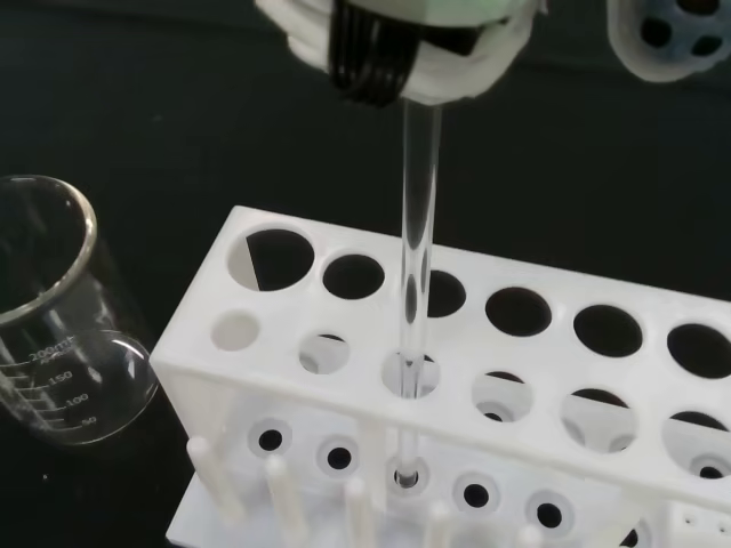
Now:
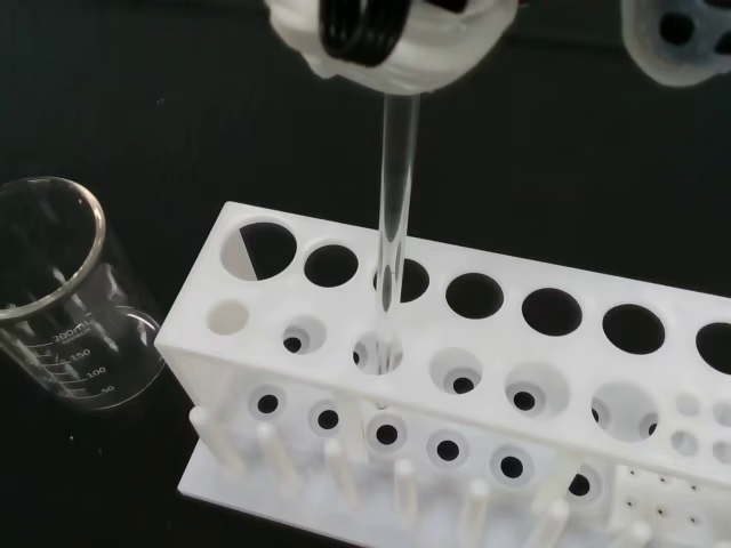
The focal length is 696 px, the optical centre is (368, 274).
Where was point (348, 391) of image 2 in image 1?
[377, 417]
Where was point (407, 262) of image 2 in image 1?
[436, 272]
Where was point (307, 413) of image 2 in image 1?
[316, 451]
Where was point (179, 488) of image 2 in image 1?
[168, 535]
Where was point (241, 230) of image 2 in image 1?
[248, 238]
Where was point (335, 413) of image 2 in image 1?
[346, 451]
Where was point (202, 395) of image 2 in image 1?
[199, 426]
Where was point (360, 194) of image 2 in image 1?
[372, 215]
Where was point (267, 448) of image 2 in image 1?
[277, 486]
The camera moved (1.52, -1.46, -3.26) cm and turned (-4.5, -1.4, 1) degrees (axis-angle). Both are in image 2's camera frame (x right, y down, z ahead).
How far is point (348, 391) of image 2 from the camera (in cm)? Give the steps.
Match in image 1: (377, 417)
Lens distortion: small
Without the rotation = (377, 417) rotated by (4.5, 1.4, -1) degrees = (396, 361)
Parallax in x = 396 − 348 = 48 px
Pixels from centre = 396 − 368 = 28 px
Depth = (focal length × move right − pixels from centre × move ahead) / parallax = (696 × 1.52 − 28 × (-3.26)) / 48 = (1057.92 − (-91.28)) / 48 = 1149.2 / 48 = 23.9 cm
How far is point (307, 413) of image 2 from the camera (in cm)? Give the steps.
Match in image 1: (316, 451)
Lens distortion: small
Without the rotation = (316, 451) rotated by (4.5, 1.4, -1) degrees = (336, 394)
Parallax in x = 336 − 307 = 29 px
Pixels from centre = 336 − 368 = -32 px
Depth = (focal length × move right − pixels from centre × move ahead) / parallax = (696 × 1.52 − (-32) × (-3.26)) / 29 = (1057.92 − 104.32) / 29 = 953.6 / 29 = 32.9 cm
